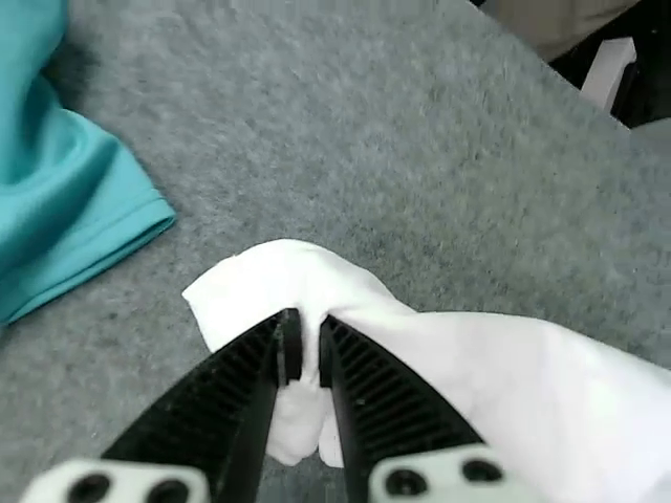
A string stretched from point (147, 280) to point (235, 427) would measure 7 in.
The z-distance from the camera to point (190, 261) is 10 in.
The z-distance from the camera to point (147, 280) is 10 in.
